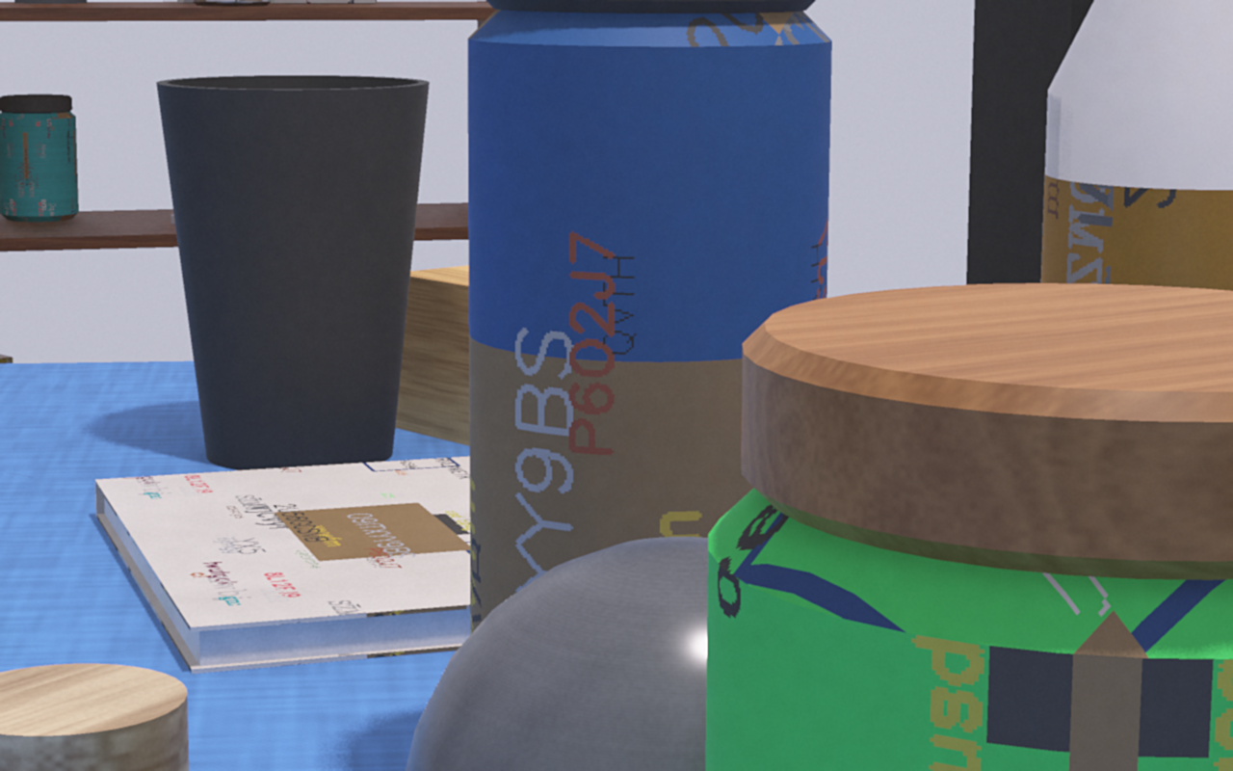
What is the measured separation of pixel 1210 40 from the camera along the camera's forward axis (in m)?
0.487

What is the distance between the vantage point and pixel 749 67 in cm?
40.1

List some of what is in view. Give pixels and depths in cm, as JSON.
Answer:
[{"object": "cup", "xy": [296, 258], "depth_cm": 69.3}]

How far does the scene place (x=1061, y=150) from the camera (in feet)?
1.659

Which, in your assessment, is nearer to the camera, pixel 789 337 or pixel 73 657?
pixel 789 337

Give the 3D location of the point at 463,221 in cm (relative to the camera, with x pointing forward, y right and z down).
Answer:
(246.0, -14.9, -16.0)

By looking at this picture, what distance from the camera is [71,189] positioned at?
2445 mm

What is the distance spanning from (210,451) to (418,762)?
1.379 ft

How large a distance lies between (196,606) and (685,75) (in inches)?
7.52

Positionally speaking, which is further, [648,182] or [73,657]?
[73,657]

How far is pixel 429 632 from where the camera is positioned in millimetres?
533

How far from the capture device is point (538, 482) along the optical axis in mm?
414

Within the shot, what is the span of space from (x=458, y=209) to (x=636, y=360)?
7.133 ft

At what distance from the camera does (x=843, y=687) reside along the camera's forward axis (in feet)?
0.676

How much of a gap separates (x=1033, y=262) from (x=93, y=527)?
3269 mm

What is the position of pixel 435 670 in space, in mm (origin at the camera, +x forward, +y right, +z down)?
(520, -37, 59)

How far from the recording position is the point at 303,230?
0.691m

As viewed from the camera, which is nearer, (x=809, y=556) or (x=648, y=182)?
(x=809, y=556)
